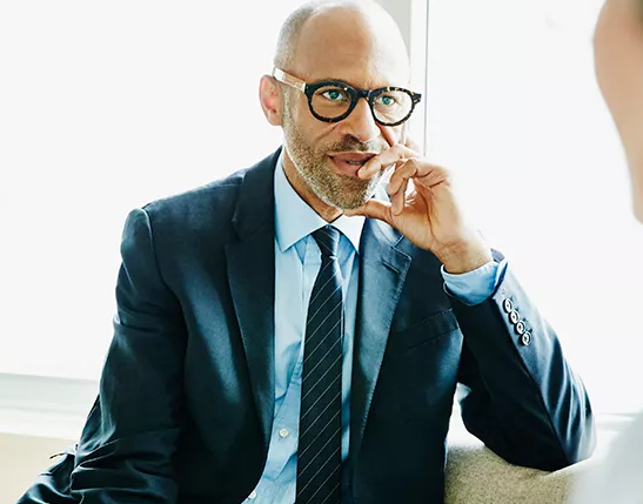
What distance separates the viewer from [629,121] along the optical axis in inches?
23.3

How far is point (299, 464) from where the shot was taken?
226 cm

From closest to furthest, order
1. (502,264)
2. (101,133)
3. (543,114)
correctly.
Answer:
(502,264) < (543,114) < (101,133)

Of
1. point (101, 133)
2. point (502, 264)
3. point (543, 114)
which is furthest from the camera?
point (101, 133)

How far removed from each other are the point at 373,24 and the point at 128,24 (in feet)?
3.97

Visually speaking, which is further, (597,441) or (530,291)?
(530,291)

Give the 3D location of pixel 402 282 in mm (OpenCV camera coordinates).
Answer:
(143, 54, 2346)

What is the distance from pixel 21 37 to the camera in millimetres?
3580

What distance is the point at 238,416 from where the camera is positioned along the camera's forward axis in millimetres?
2270

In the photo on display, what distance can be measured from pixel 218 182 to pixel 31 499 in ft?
2.26

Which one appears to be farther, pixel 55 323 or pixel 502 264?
pixel 55 323

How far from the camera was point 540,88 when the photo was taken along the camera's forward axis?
2903 millimetres

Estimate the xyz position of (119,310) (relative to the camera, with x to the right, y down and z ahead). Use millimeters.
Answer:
(-362, 105, 2387)

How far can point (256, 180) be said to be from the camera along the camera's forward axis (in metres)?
2.47

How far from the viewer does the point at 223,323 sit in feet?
7.63

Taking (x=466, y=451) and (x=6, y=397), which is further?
(x=6, y=397)

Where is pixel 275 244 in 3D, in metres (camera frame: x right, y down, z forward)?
(-0.08, -0.01, 2.40)

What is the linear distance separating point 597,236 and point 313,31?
0.86m

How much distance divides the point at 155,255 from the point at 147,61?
1.13 meters

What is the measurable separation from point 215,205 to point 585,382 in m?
0.97

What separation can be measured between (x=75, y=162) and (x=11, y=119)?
25cm

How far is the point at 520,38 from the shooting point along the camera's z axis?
9.65ft

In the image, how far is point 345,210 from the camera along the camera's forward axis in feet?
7.69
